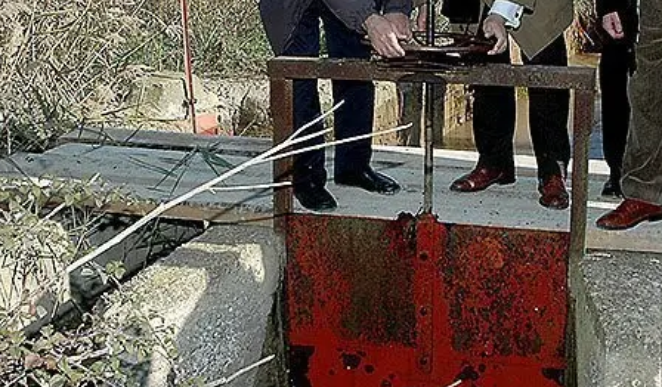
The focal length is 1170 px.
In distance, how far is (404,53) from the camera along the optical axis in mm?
3888

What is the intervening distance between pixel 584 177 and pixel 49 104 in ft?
8.97

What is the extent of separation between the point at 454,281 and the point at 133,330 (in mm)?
1726

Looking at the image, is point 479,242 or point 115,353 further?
point 479,242

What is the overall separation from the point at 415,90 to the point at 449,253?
3.02 metres

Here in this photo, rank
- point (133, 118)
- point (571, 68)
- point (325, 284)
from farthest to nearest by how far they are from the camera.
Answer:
point (133, 118) > point (325, 284) > point (571, 68)

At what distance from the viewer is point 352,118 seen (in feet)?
15.2

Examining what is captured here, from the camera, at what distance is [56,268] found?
11.4 feet

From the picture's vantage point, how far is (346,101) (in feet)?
15.1

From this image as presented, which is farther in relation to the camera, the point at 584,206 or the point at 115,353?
the point at 584,206

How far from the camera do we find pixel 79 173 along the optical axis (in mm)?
5083

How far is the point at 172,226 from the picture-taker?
16.4ft

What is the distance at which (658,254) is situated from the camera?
420cm

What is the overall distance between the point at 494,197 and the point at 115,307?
5.10ft

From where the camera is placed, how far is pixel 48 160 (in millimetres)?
5275

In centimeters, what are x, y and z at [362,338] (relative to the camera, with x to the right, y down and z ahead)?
(12, 56, 450)

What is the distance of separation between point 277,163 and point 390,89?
3993 mm

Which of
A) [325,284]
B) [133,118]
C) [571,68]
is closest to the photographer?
[571,68]

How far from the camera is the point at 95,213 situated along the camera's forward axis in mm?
4196

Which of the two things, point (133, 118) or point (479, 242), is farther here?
point (133, 118)

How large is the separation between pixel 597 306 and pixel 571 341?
1.44 ft

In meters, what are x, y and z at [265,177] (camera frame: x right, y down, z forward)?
(-0.27, -0.07, 4.95)

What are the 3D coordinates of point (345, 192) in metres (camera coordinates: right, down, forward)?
(0.06, 0.00, 4.71)
